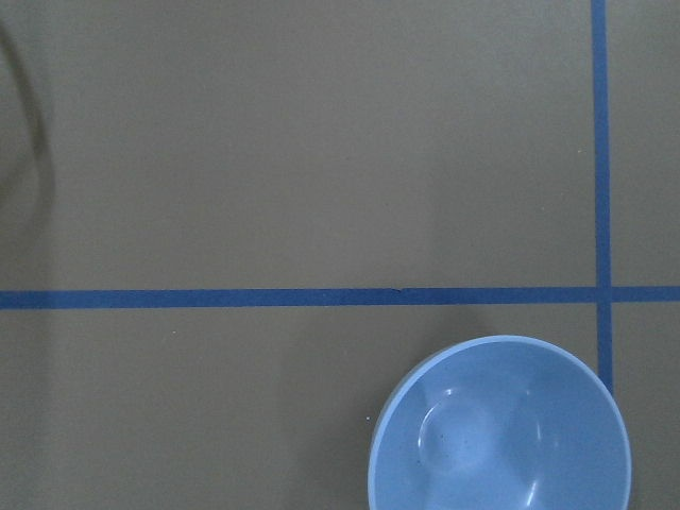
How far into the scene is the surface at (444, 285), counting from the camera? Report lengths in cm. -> 29.7 centimeters
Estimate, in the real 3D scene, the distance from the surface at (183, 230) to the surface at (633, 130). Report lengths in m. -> 0.289 meters
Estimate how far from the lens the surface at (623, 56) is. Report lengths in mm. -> 319 millimeters
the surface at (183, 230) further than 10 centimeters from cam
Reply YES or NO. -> YES
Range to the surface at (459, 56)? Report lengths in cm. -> 30.3 centimeters
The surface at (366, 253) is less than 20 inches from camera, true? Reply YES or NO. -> YES
